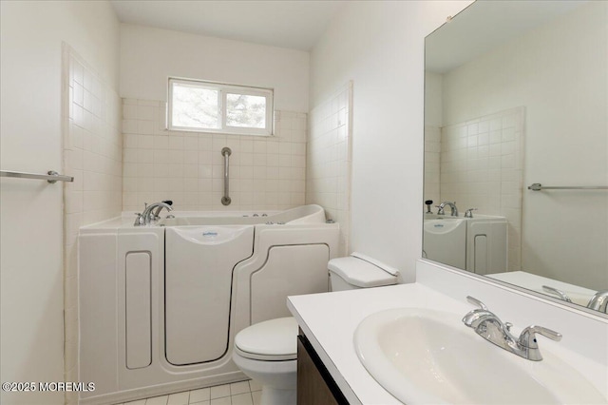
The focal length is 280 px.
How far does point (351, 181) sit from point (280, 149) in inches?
46.5

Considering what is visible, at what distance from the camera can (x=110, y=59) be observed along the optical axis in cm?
219

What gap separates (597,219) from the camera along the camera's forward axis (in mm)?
697

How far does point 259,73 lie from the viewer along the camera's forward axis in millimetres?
2789

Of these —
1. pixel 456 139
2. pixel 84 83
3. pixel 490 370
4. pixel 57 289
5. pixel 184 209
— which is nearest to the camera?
pixel 490 370

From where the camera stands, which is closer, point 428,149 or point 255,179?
point 428,149

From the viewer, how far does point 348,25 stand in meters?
2.02

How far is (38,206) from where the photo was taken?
125 cm

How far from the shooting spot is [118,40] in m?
2.39

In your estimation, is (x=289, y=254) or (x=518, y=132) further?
(x=289, y=254)

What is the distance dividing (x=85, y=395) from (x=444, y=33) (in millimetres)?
2580

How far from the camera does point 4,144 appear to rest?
1030 millimetres

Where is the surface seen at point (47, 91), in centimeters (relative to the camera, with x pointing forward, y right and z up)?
(132, -121, 52)

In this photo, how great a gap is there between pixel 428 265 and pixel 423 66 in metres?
0.88

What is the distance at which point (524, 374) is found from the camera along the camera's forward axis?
1.97 ft

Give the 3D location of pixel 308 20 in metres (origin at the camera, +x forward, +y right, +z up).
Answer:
(2.33, 0.04, 1.51)

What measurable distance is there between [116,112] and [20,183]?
1424 mm

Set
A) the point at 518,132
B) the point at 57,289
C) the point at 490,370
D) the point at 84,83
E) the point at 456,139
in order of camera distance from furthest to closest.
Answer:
the point at 84,83
the point at 57,289
the point at 456,139
the point at 518,132
the point at 490,370

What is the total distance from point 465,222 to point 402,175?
0.40 m

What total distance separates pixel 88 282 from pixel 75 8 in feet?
5.03

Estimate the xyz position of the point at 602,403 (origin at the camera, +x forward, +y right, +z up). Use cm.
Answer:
(49, 53, -35)

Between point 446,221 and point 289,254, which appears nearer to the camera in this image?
point 446,221

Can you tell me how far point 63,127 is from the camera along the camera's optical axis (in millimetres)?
1459
